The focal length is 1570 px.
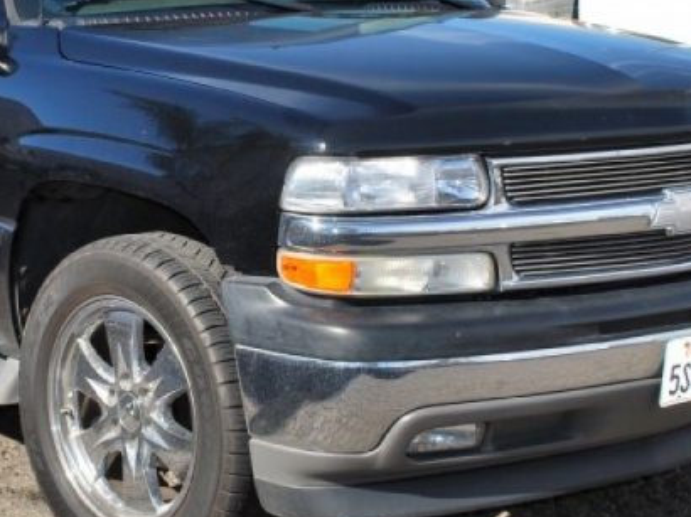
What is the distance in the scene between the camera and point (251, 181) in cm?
345

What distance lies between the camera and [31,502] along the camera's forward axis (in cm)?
447

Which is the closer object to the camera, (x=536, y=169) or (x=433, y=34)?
(x=536, y=169)

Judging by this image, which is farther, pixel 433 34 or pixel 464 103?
pixel 433 34

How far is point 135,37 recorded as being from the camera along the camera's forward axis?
13.2 ft

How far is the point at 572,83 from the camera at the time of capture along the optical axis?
3.69m

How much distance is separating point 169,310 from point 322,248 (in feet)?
1.48

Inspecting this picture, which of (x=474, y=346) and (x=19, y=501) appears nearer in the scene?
(x=474, y=346)

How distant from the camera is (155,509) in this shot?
386 cm

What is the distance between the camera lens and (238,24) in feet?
13.9

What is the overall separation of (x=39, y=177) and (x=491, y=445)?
54.0 inches

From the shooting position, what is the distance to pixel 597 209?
353 cm

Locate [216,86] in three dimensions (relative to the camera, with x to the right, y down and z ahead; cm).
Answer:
(-30, -40, 362)

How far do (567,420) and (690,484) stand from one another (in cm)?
126

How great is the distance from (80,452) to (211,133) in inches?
38.4

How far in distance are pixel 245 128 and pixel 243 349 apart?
49cm

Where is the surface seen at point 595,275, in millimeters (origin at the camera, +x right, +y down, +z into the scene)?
(559, 36, 3565)

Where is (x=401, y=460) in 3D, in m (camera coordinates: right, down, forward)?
(0.12, 0.43, 3.39)

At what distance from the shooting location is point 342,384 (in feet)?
10.9

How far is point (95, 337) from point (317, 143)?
3.24 feet

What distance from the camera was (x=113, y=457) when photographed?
13.1ft
